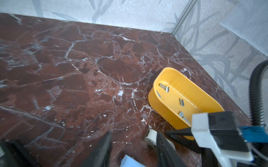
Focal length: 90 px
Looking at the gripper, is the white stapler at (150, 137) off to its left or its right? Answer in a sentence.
Aligning the TCP with the white stapler at (150, 137) requires a shift to the right.
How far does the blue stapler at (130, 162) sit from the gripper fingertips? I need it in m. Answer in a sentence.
The separation between the fingertips and the blue stapler at (130, 162) measures 0.13 meters.
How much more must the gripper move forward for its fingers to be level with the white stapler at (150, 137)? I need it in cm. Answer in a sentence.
Measured along the approach axis, the fingertips are short of the white stapler at (150, 137) by 8 centimeters.
